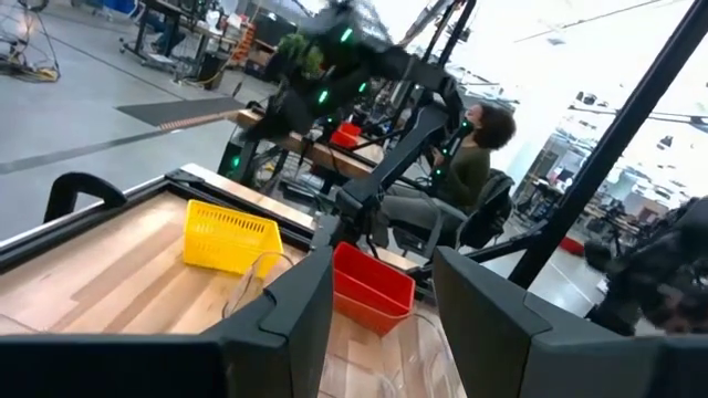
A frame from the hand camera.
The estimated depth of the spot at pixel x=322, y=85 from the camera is 515 mm.
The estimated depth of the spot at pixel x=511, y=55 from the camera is 4839 mm.
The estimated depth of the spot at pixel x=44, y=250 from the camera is 442 mm.
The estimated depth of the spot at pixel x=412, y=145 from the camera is 657 mm.
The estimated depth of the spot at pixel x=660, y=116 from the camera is 4485 mm.
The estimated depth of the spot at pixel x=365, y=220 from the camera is 734 mm.
